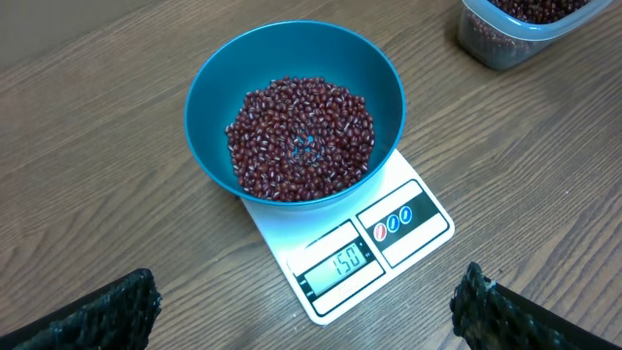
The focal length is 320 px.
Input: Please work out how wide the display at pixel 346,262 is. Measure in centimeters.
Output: 2.0 cm.
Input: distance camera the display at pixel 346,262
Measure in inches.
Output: 10.7 in.
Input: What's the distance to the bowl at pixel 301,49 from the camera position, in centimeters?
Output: 29.0 cm.
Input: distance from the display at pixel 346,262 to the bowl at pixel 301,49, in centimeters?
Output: 19.6 cm.
